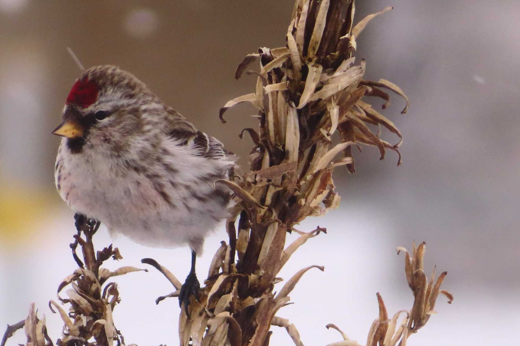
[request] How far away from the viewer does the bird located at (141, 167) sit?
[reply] Around 34.8 centimetres.
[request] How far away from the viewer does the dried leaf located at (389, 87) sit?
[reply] Around 25.8 centimetres.
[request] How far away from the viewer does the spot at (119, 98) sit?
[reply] Around 33.1 centimetres.
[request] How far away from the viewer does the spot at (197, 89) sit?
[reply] Around 43.3 centimetres.
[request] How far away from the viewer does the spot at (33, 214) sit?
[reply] Around 51.3 centimetres.
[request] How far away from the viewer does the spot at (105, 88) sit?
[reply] Around 32.3 centimetres.
